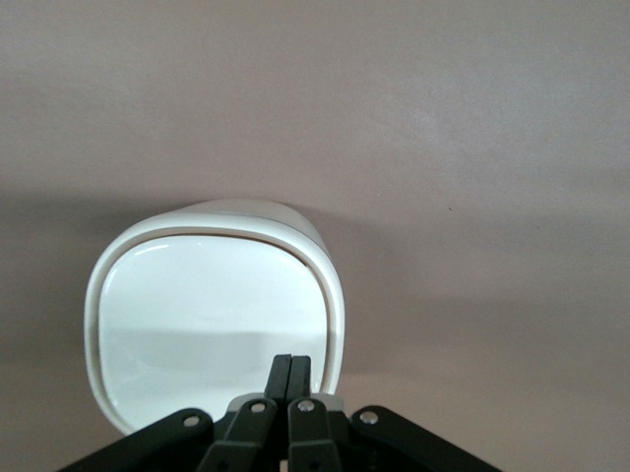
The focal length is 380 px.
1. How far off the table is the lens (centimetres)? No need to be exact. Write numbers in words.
Thirty centimetres
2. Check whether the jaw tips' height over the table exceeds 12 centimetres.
Yes
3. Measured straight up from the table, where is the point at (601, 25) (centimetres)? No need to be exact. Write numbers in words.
Zero centimetres
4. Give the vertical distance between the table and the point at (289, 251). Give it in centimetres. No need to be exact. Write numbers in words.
Thirteen centimetres
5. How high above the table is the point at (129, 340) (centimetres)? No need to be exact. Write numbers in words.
Thirteen centimetres
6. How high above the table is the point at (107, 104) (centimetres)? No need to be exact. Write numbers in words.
Zero centimetres
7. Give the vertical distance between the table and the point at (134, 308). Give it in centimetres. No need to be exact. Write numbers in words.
Thirteen centimetres
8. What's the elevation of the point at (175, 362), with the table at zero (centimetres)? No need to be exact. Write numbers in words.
Thirteen centimetres
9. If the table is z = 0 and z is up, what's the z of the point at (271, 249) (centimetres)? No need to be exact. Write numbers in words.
Fourteen centimetres
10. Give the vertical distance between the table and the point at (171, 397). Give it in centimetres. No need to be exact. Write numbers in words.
Thirteen centimetres
